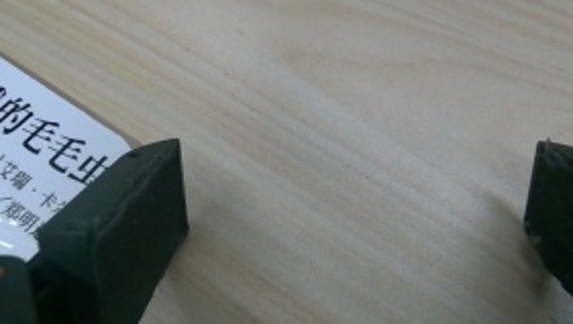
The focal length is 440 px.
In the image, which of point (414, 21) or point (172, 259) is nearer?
point (172, 259)

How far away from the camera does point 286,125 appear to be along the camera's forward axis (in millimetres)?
115

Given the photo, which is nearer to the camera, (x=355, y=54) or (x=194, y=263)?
(x=194, y=263)

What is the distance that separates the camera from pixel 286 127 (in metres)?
0.115

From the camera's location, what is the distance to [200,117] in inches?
4.64

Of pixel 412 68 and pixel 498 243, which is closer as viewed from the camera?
pixel 498 243

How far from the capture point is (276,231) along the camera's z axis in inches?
4.04

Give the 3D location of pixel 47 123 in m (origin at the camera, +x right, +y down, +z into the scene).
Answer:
(-0.062, -0.010, 0.120)

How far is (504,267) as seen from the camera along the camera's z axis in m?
0.095

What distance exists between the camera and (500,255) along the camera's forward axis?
9.6 cm

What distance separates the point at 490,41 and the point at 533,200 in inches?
2.26

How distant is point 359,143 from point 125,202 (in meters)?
0.061

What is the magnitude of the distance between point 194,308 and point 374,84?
71 millimetres

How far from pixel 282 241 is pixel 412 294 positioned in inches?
1.20

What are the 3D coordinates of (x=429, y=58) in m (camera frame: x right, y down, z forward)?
(0.041, -0.029, 0.122)

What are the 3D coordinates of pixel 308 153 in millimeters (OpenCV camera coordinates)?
(6, -2, 111)

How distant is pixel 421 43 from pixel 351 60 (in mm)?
21

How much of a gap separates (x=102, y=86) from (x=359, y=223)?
0.079 metres

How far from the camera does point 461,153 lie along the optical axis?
108 mm

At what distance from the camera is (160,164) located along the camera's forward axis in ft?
0.265

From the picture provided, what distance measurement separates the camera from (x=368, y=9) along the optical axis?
0.131 meters
